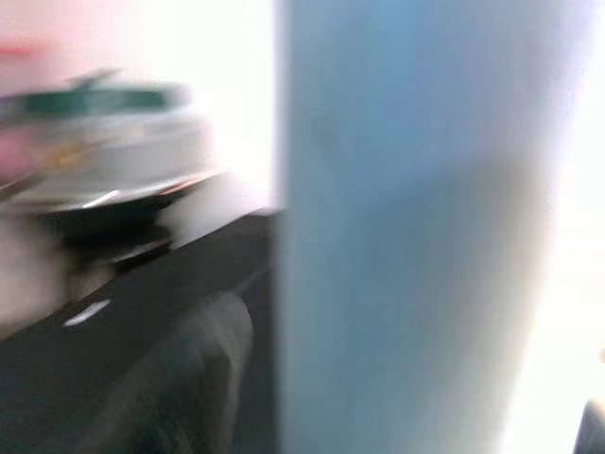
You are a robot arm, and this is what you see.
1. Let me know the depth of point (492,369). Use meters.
0.113 m
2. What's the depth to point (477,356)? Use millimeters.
113 mm
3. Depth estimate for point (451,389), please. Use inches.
4.4 in
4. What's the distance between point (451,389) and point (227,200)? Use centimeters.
83.6 cm
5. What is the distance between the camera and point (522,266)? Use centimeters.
11.2 cm
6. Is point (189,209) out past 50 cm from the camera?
Yes
